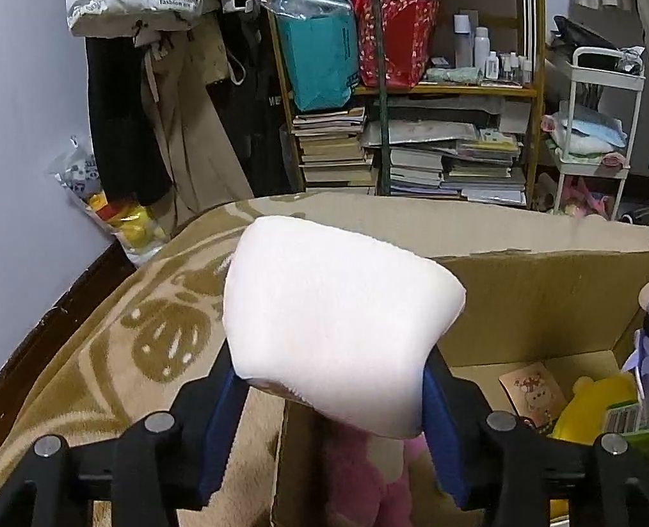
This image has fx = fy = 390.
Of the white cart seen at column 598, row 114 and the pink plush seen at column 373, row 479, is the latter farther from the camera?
no

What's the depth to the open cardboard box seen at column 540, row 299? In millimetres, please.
about 224 millimeters

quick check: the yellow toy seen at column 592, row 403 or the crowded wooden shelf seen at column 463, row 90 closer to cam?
the yellow toy

